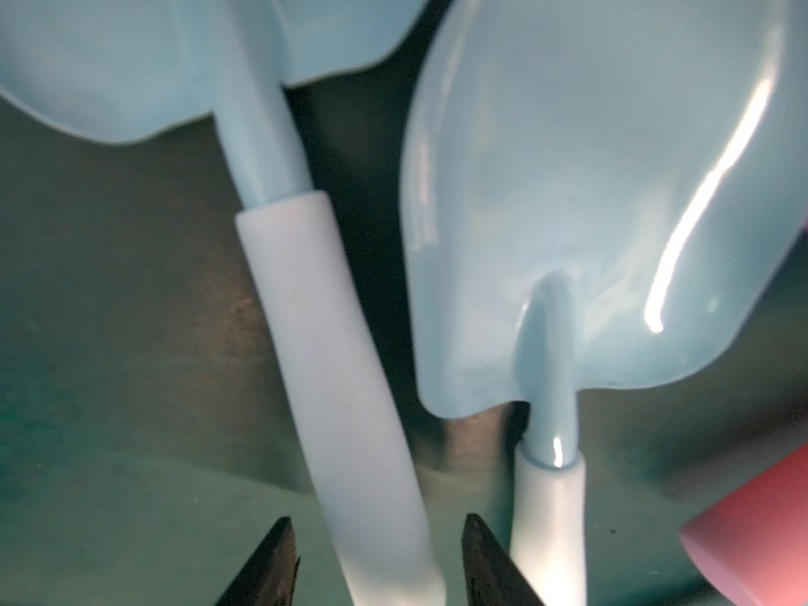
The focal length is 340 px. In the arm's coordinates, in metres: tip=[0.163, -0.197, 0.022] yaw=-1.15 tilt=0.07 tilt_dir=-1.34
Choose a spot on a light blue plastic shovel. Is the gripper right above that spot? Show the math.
Light blue plastic shovel: at (117, 70)
Spot straight below the gripper: (377, 472)
Gap right in the picture ≈ -0.042 m
Gap up in the picture ≈ 0.098 m
Picture right, in the arm's axes = (cos(yaw), sin(yaw)) = (cos(-1.15), sin(-1.15)) = (0.408, -0.913)
Picture up, in the arm's axes = (-sin(yaw), cos(yaw)) = (0.913, 0.408)
Move = gap right · picture right + gap up · picture up = -0.042 · (0.408, -0.913) + 0.098 · (0.913, 0.408) = (0.072, 0.078) m
New position = tip + move = (0.163, -0.197) + (0.072, 0.078) = (0.235, -0.119) m
Distance to move = √(0.072² + 0.078²) = 0.106 m
Lined up (within 0.02 m)? 0.106 ≥ 0.02, so no
